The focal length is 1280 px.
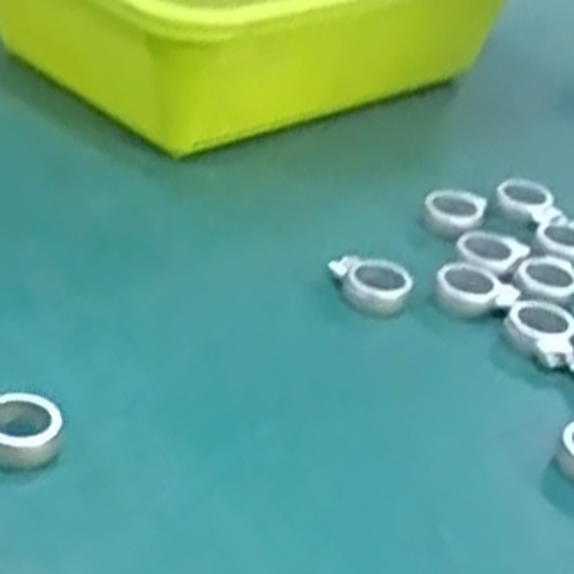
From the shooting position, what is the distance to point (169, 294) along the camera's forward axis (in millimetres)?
484

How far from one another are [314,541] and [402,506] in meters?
0.039

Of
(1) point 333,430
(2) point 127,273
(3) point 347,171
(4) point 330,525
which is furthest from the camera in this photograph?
(3) point 347,171

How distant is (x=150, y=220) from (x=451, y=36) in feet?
0.670

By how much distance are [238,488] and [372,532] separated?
1.72 inches

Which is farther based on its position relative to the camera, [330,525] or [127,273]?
[127,273]

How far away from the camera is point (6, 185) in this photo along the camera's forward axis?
535 mm

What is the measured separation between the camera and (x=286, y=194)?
0.580 m

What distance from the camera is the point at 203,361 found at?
0.449 m

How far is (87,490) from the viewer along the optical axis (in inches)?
15.14

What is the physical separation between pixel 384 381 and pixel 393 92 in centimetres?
23.8

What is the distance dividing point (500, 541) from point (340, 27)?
256mm

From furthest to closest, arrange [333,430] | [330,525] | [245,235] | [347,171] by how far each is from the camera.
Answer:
[347,171], [245,235], [333,430], [330,525]

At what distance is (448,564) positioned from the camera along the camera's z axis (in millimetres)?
387

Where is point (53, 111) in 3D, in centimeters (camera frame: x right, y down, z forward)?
(-11.0, -8.2, 61.1)

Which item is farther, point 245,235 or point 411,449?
point 245,235

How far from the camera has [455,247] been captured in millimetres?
538

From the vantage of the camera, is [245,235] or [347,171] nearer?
[245,235]

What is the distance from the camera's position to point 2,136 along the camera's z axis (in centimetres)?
57.6

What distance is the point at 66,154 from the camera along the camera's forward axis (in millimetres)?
571

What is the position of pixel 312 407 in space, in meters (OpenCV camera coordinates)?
(0.009, 0.042, 0.439)

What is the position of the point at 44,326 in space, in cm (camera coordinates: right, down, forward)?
(-8.5, 1.4, 44.7)

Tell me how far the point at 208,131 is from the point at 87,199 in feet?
0.233
